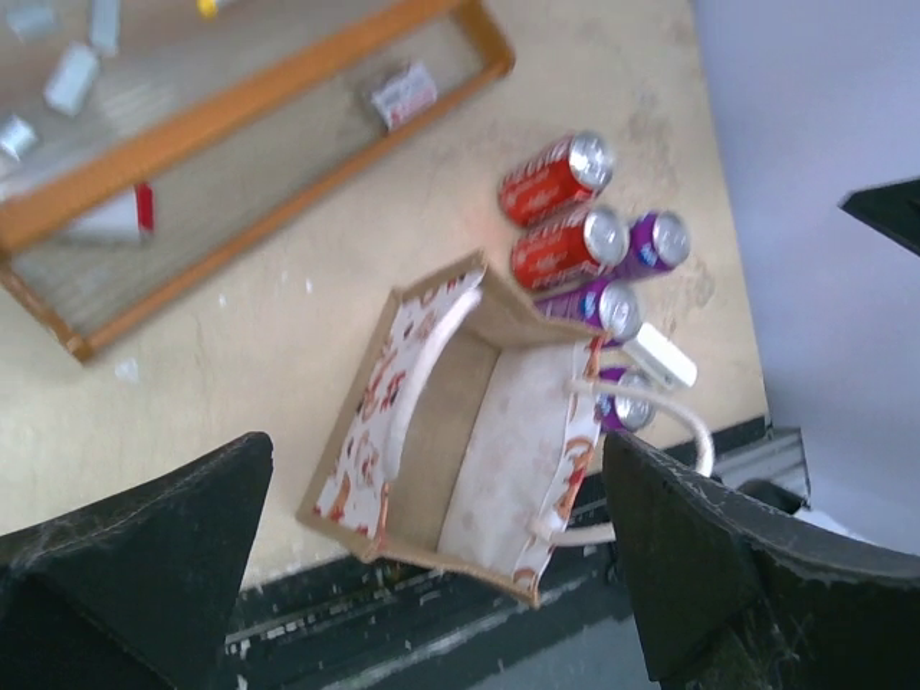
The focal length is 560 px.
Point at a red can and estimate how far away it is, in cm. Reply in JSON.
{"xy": [572, 168], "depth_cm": 49.8}
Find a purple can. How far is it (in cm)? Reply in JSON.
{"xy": [659, 237], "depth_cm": 54.3}
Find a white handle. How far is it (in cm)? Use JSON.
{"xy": [544, 528], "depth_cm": 39.9}
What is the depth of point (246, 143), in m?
0.46
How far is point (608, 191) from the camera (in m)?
0.68
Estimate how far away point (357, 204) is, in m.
0.51
